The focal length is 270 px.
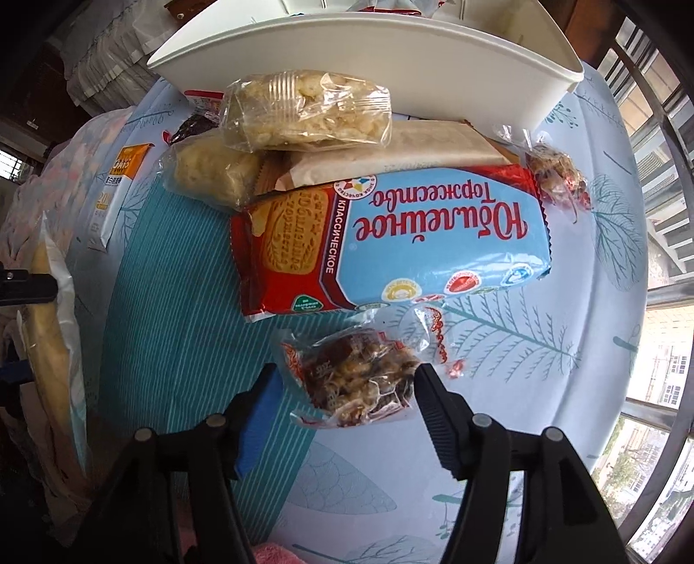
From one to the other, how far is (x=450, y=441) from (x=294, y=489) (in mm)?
129

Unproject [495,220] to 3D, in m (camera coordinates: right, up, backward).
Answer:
(0.065, 0.035, -0.100)

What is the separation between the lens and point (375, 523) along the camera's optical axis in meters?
0.131

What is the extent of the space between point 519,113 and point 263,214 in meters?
0.156

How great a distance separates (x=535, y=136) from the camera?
4.80 inches

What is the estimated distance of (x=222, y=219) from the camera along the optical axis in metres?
0.166

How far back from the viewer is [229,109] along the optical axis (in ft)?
0.240

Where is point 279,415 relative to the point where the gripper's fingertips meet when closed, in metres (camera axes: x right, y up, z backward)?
(-0.043, -0.035, -0.019)

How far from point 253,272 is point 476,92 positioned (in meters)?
0.156

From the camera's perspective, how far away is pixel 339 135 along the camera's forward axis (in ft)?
0.291

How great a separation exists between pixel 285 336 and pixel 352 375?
5.0 cm

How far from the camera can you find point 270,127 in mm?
80

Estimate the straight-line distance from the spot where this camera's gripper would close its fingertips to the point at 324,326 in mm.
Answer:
32

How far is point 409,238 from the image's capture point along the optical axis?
105 mm

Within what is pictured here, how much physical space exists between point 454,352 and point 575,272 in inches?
4.09

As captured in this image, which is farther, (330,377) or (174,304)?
(174,304)

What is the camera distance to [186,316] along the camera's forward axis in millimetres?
164

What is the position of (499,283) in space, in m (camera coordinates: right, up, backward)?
(0.070, 0.007, -0.108)

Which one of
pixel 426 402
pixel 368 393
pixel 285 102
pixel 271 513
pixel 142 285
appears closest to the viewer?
pixel 285 102

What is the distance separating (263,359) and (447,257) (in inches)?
4.62

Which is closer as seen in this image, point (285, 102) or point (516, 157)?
point (285, 102)

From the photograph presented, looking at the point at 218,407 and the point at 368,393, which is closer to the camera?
the point at 368,393

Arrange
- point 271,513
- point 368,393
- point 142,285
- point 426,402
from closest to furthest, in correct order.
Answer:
1. point 426,402
2. point 368,393
3. point 271,513
4. point 142,285

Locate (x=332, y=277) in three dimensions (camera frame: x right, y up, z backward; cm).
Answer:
(-0.6, 0.9, -10.9)

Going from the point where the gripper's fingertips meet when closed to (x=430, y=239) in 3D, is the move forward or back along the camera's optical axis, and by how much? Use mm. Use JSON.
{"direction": "back", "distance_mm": 25}

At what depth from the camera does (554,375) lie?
4.90 inches

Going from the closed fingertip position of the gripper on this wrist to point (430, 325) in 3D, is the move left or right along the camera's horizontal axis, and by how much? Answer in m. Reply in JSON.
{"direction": "right", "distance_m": 0.044}
